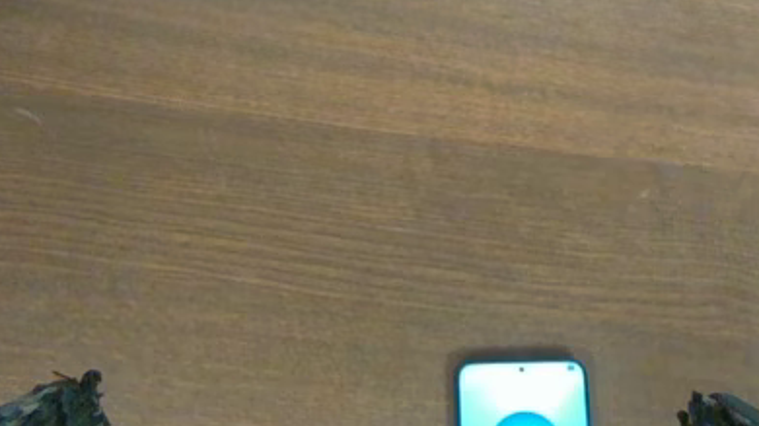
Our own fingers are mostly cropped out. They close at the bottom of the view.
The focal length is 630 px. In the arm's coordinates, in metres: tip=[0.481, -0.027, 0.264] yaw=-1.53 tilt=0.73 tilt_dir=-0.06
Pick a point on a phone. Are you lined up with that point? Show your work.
Phone: at (522, 399)
Spot straight below the gripper: (357, 384)
Gap right in the image ~ 0.092 m
Gap up in the image ~ -0.008 m
Image right, in the arm's axes = (cos(yaw), sin(yaw)) = (cos(-1.53), sin(-1.53)) = (0.041, -0.999)
Image up, in the arm's axes = (-sin(yaw), cos(yaw)) = (0.999, 0.041)
Move = gap right * image right + gap up * image up = 0.092 * (0.041, -0.999) + (-0.008) * (0.999, 0.041) = (-0.004, -0.092) m
New position = tip + move = (0.481, -0.027) + (-0.004, -0.092) = (0.477, -0.119) m
Length of the move = sqrt((-0.004)**2 + (-0.092)**2) = 0.092 m
Lined up (within 0.02 m)? 0.092 >= 0.02, so no
